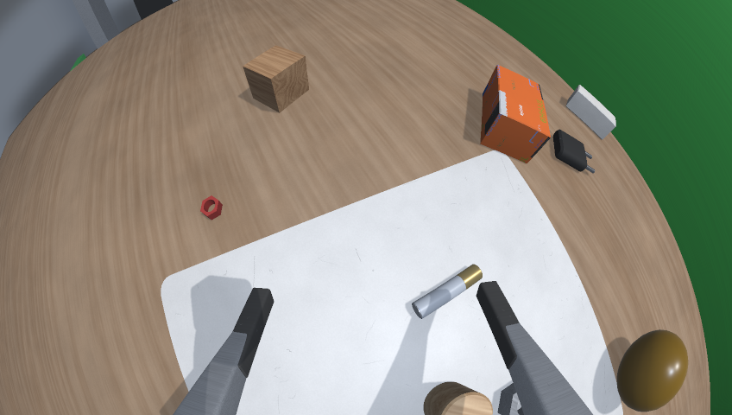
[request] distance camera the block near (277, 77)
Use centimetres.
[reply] 16.4
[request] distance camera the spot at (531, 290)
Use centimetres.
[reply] 14.4
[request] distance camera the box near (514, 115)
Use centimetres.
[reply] 15.8
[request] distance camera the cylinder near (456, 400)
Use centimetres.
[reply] 9.1
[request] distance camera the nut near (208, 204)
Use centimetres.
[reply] 15.2
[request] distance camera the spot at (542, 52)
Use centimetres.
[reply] 39.5
